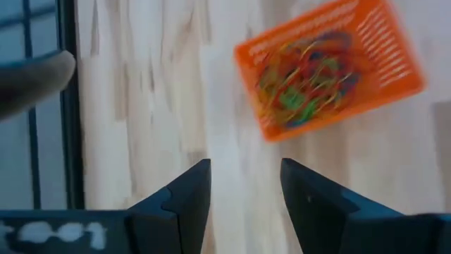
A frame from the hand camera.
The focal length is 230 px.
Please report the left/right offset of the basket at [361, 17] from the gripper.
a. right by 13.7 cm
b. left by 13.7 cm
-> a
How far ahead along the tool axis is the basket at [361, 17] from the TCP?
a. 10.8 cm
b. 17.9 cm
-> b
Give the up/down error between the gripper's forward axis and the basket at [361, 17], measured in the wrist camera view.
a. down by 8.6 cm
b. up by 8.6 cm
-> b
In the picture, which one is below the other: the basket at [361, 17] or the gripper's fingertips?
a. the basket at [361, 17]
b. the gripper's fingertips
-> b
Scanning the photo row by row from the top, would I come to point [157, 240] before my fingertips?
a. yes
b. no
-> b
